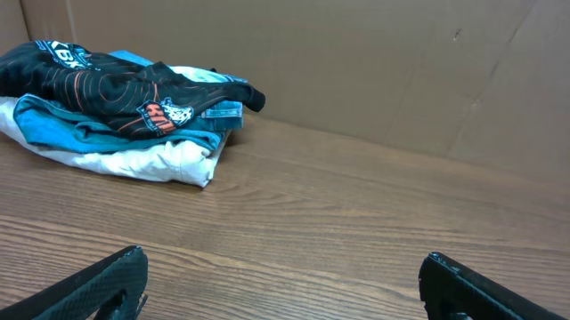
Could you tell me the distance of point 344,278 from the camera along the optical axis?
302 mm

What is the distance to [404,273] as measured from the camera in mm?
326

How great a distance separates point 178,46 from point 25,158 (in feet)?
1.031

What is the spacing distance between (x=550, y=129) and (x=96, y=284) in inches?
31.18

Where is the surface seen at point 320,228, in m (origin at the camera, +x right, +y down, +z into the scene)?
(0.042, 0.084, 0.359)

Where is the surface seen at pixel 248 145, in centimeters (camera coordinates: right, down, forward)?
(-6.5, -2.7, 49.9)

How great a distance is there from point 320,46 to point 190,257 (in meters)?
0.424

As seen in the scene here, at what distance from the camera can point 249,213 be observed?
0.354 meters

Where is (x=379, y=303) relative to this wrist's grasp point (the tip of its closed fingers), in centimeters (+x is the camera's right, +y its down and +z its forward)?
(9.4, 10.8, 18.9)

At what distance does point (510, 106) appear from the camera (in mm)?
570

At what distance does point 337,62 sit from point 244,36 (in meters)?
0.180

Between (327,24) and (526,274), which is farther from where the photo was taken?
(327,24)

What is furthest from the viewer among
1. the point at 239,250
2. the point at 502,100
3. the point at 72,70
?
the point at 502,100

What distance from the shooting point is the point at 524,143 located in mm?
608

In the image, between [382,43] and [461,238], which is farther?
[382,43]

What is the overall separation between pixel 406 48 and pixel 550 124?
352mm

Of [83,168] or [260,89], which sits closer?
[83,168]

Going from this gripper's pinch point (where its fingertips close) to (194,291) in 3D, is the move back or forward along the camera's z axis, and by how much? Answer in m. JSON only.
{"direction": "forward", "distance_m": 0.160}

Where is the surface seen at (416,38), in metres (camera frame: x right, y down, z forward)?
(0.234, -0.220, 0.515)

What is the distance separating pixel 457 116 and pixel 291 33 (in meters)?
0.373

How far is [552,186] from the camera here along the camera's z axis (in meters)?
0.632

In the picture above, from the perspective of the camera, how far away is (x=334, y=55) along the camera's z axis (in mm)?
539

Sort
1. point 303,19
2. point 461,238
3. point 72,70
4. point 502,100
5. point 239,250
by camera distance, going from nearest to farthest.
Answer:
point 239,250
point 72,70
point 461,238
point 303,19
point 502,100

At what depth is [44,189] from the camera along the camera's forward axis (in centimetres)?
31.6

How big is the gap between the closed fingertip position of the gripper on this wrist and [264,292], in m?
0.196

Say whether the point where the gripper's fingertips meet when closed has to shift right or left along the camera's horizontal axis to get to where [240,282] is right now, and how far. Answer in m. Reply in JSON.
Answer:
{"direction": "left", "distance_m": 0.043}

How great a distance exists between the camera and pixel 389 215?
0.412 meters
